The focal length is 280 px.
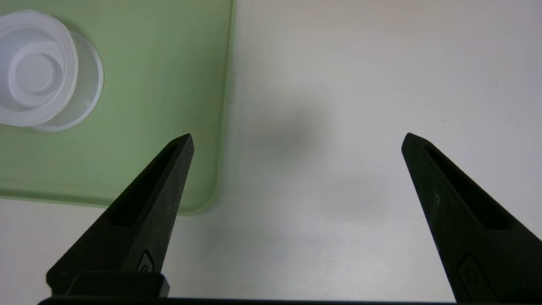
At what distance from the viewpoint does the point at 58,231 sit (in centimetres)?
26.8

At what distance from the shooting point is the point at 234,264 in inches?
10.10

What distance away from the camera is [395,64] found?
26.2 centimetres

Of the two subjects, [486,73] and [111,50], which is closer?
[486,73]

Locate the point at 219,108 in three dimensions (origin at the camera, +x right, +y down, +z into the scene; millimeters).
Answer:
(-52, -45, 268)

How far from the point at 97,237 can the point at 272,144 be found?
0.667 ft

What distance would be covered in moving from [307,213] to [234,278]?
0.092m

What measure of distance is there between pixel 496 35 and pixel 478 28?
0.018 m

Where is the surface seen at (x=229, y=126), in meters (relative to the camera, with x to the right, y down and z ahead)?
(-0.043, -0.027, 0.266)

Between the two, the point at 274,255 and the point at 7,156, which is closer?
the point at 274,255

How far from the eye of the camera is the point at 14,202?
0.894 feet

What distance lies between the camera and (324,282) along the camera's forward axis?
0.251 m

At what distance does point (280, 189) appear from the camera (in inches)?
10.21

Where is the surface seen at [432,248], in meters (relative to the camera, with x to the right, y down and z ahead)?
(0.145, 0.086, 0.248)

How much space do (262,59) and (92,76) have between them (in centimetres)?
16.9

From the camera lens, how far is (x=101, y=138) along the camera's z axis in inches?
10.71

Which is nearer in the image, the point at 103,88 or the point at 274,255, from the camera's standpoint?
the point at 274,255

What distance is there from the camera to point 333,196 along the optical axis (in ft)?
0.841

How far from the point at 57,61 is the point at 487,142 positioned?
1.358 feet

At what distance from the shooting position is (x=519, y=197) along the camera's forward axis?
24.7 cm

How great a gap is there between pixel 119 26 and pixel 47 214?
203mm
